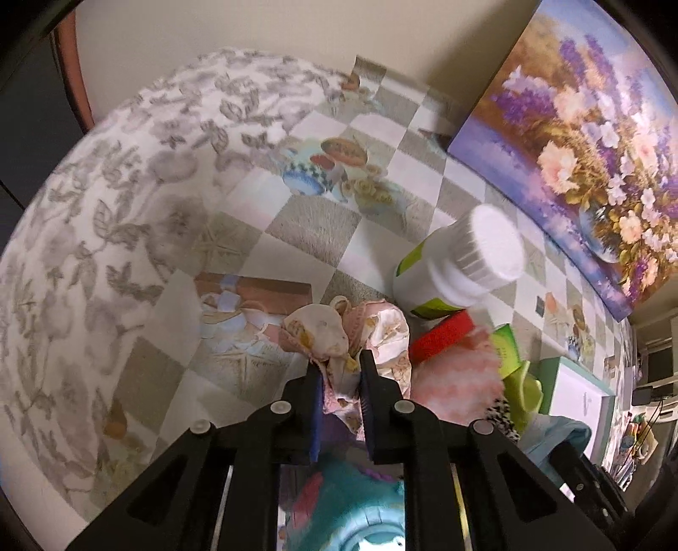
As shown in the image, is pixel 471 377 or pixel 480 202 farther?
pixel 480 202

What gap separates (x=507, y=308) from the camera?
0.807 ft

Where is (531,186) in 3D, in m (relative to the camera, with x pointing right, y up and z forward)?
(0.283, 0.153, 0.280)

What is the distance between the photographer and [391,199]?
0.250 metres

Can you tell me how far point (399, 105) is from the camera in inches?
12.04

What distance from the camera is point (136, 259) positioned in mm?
172

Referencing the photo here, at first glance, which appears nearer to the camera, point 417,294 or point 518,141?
point 417,294

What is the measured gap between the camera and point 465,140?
278mm

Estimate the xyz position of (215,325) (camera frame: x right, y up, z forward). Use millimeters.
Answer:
(-90, -25, 175)

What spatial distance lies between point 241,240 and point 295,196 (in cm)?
6.5

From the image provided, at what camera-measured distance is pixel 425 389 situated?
0.152m

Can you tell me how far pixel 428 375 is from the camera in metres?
0.158

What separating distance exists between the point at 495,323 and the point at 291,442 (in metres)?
0.248

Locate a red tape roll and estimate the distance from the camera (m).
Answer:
[440,337], 0.163 m

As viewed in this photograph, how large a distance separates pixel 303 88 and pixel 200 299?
32.0 centimetres

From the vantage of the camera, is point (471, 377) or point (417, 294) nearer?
point (471, 377)

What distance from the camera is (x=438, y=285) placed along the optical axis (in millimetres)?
156

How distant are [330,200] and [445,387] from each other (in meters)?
0.184
